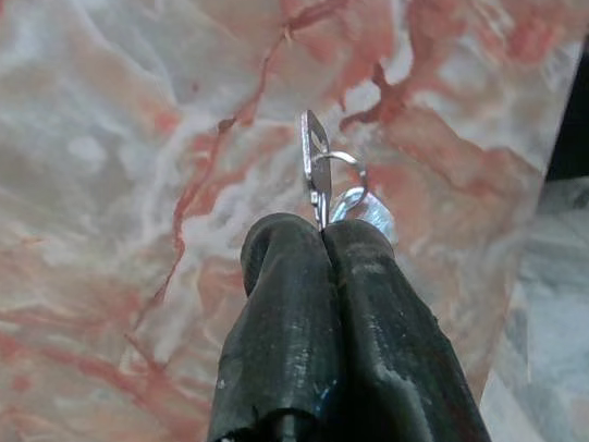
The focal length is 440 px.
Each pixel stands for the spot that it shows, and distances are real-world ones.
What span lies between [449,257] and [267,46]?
0.834ft

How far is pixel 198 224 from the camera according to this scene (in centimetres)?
34.5

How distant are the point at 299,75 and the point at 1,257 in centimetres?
26.4

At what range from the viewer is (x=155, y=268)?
0.362 meters

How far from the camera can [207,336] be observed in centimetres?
41.6

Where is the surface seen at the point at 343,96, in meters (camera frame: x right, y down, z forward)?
(0.034, -0.087, 0.306)

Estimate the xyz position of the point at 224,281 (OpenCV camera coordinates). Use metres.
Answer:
(-0.061, 0.052, 0.381)

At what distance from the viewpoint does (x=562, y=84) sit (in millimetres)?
332

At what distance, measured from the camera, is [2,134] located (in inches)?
11.10

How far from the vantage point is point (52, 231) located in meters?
0.328

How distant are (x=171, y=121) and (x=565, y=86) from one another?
0.964ft

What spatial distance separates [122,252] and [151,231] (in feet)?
0.103

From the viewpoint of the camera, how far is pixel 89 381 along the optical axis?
1.401 ft

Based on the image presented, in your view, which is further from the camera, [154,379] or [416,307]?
[154,379]

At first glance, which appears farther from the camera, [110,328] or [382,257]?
[110,328]

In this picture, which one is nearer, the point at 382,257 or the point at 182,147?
the point at 382,257

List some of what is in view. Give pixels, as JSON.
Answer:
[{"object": "ring", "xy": [330, 181]}]

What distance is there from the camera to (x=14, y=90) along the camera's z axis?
269 millimetres
